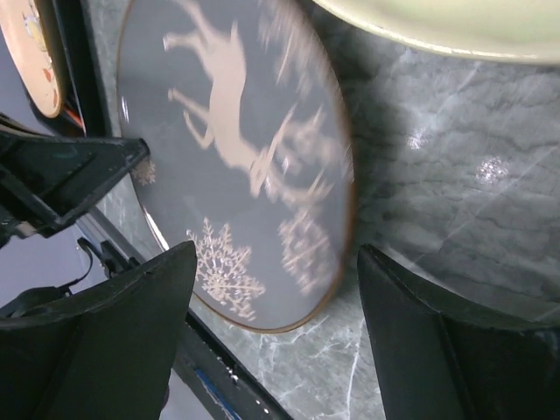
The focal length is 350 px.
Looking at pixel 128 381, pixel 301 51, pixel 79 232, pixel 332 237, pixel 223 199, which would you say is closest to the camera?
pixel 128 381

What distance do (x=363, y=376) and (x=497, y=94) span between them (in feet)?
0.535

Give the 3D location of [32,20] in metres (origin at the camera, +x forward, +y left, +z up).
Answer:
(0.400, 0.298, 0.221)

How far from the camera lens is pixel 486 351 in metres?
0.051

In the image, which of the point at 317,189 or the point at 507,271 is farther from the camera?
the point at 317,189

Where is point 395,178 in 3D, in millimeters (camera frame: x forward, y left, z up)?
(143, -46, 13)

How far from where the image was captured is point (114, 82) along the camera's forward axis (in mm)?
321

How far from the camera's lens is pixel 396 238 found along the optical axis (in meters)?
0.153

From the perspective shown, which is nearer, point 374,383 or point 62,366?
point 62,366

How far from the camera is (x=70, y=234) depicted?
683 millimetres

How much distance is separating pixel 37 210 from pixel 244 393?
0.240 metres

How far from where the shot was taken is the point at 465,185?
0.124 meters

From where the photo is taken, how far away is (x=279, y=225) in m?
0.196

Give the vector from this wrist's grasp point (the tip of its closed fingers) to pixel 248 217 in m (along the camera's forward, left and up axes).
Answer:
(0.064, 0.018, 0.013)

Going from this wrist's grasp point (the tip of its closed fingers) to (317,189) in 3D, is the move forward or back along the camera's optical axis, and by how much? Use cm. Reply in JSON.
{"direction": "forward", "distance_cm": 1.9}

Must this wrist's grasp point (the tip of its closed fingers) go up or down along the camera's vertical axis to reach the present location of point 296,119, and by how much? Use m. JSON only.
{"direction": "up", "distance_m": 0.061}

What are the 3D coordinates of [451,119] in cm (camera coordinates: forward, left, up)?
(12.1, -5.8, 3.1)

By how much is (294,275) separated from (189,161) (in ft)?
0.358

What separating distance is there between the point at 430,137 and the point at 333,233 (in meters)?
0.064

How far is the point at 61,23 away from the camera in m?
0.301

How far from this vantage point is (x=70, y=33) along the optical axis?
310 millimetres

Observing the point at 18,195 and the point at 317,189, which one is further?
the point at 18,195

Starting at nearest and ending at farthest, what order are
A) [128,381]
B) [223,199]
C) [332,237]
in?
[128,381] → [332,237] → [223,199]

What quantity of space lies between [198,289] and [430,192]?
204mm

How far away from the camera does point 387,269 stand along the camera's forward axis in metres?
0.108

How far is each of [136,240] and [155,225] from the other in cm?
14.6

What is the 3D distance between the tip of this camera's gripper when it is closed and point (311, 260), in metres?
0.042
